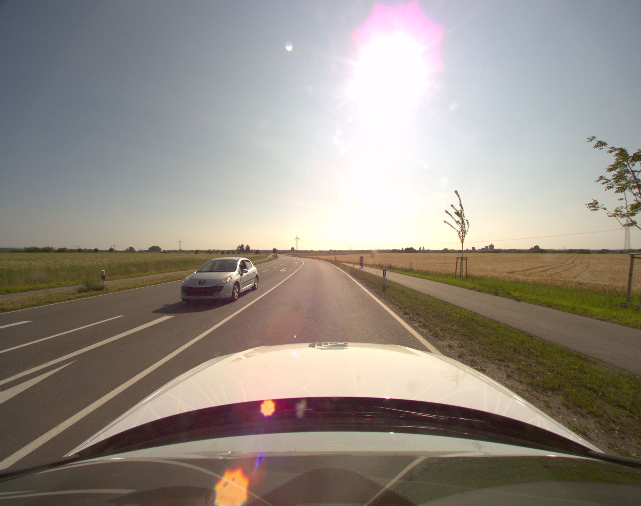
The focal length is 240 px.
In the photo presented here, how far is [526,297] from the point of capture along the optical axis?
31.2 feet

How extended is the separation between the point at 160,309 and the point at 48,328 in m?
2.17

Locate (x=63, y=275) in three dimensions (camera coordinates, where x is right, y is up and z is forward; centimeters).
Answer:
(-1745, -159, 1604)

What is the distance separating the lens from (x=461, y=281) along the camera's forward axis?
1488cm

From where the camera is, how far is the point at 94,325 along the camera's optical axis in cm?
549

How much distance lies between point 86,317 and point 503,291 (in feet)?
49.3

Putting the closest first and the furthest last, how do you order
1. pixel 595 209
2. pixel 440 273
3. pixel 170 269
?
pixel 595 209, pixel 440 273, pixel 170 269

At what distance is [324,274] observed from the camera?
56.9 feet

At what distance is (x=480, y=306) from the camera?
7.88m

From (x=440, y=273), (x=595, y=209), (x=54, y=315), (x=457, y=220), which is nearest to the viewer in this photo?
(x=54, y=315)

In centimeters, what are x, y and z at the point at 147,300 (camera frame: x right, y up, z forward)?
(-643, -173, 866)

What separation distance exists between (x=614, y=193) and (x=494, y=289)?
17.4 feet

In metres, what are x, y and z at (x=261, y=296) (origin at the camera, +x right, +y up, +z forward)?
(-2.33, -1.64, 8.80)

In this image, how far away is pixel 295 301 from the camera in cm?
781

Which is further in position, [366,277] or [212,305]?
[366,277]

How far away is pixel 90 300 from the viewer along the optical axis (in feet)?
28.9

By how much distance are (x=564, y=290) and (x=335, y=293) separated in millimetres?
9524

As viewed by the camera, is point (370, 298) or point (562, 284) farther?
point (562, 284)

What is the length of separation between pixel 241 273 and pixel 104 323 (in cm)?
400

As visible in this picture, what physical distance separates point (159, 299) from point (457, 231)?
59.0 feet

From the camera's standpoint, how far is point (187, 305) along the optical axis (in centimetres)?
760

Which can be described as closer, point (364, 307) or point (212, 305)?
point (364, 307)

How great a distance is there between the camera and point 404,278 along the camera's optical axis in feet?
59.3
